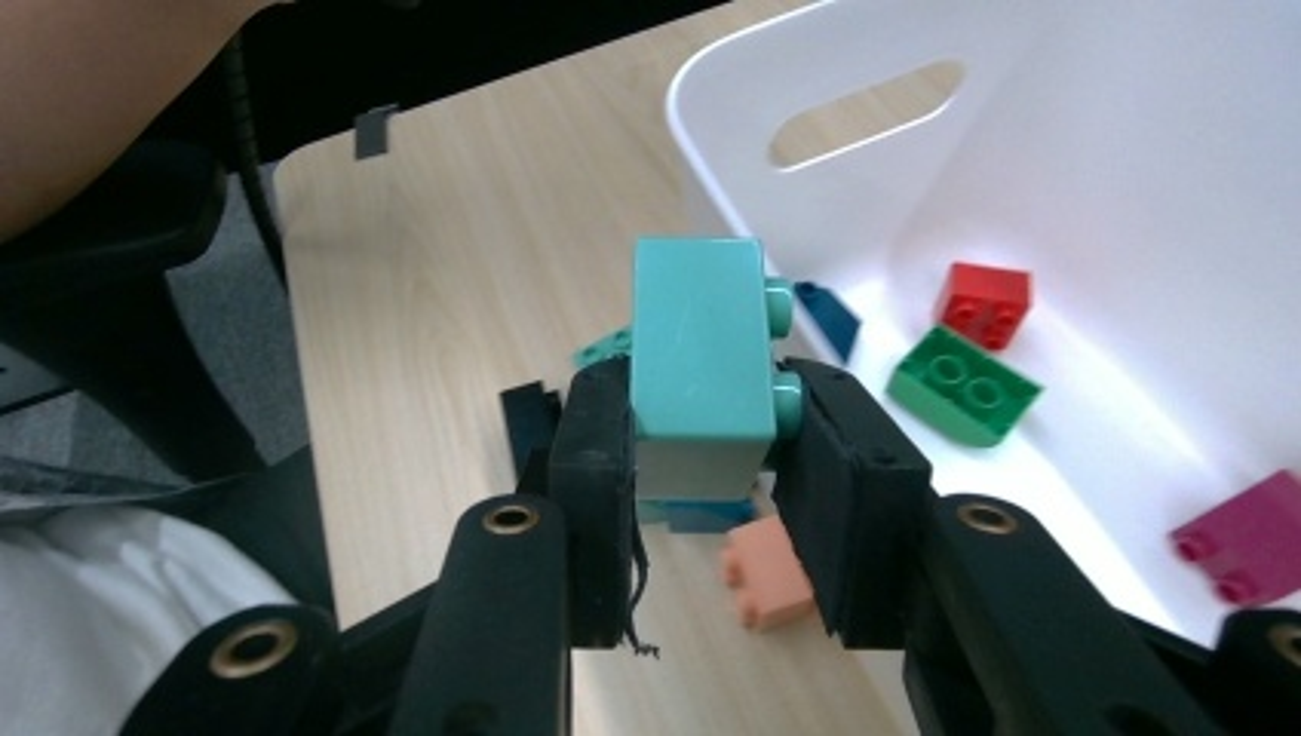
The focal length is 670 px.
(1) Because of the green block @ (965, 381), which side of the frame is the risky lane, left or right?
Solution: right
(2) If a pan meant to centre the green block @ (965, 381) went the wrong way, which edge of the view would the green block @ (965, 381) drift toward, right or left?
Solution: right
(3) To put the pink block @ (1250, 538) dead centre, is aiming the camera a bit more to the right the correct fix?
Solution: yes
